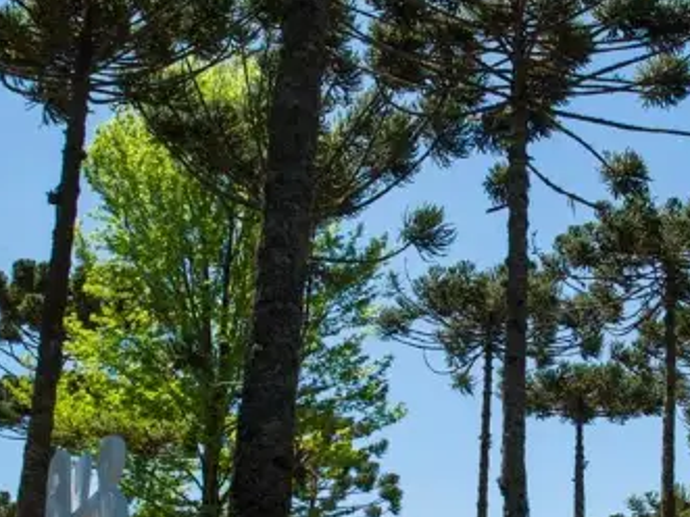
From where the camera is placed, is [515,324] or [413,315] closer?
[515,324]

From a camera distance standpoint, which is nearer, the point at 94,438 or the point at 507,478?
the point at 507,478

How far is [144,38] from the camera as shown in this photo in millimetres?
19239

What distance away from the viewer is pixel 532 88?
19.8m

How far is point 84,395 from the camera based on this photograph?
798 inches

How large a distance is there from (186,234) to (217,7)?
4219 millimetres

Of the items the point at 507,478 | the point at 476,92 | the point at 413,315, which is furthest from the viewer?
the point at 413,315

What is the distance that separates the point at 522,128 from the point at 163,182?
6818 millimetres

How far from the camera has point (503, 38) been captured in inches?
775

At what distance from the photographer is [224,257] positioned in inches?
823

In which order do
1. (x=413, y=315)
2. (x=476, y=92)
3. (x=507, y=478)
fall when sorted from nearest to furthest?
(x=507, y=478), (x=476, y=92), (x=413, y=315)

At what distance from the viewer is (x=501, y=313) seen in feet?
90.3

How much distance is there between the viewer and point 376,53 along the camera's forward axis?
2103cm

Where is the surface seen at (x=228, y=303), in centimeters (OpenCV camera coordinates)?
(-202, 84, 2039)

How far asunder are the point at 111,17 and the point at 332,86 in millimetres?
4026

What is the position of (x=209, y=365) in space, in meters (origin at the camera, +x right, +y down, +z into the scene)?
(-2.30, 1.92, 19.84)

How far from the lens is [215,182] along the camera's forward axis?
20.3m

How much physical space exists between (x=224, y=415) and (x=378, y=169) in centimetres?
584

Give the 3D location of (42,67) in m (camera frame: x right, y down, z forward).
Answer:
(-5.00, -3.23, 20.03)

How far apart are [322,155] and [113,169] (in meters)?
3.98

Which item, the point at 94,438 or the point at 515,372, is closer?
the point at 515,372

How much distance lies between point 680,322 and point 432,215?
860 centimetres

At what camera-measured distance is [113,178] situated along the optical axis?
2157 cm
